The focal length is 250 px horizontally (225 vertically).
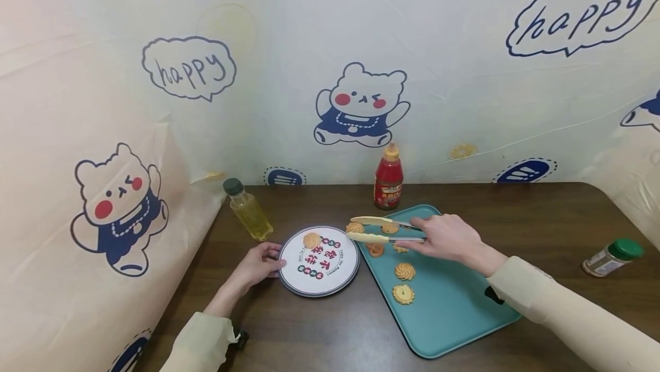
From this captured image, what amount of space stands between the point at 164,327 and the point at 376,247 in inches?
17.77

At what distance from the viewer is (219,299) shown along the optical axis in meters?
0.414

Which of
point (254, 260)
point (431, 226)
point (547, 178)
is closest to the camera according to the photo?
point (431, 226)

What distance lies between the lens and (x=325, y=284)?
516 millimetres

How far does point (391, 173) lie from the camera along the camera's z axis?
564 mm

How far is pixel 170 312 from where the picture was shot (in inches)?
20.31

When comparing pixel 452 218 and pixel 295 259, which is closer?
pixel 452 218

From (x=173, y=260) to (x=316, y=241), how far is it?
0.285 m

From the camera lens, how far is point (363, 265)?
53.8 cm

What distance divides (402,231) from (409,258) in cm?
6.9

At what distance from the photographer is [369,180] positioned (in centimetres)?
70.3

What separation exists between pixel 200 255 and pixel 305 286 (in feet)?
0.905

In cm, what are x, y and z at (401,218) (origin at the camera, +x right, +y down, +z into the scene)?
(17.0, 8.5, 59.1)

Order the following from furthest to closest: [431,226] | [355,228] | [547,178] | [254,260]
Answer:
1. [547,178]
2. [355,228]
3. [254,260]
4. [431,226]

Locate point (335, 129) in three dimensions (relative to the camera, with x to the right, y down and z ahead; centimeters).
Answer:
(1.2, -13.7, 55.0)

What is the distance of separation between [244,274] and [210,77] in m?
0.380

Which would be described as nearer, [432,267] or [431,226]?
[431,226]

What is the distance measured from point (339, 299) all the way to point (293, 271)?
0.381 feet

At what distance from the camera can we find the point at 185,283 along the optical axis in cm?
55.7

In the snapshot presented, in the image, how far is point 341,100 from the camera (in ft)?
1.608

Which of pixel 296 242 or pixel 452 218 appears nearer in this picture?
pixel 452 218

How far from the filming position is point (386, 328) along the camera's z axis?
1.460 ft

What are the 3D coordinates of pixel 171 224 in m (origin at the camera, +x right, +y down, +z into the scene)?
(-0.328, 0.090, 0.541)
